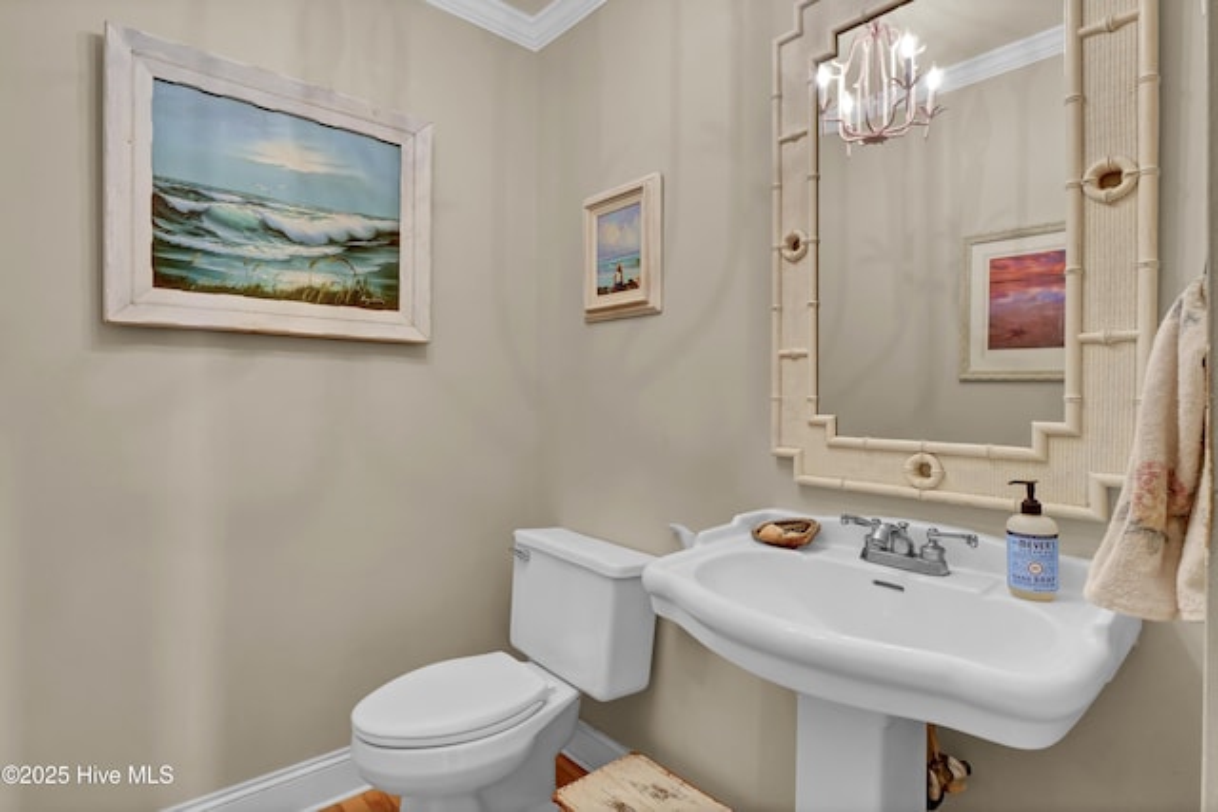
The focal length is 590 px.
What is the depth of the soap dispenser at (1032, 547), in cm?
95.9
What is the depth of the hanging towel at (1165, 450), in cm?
56.9
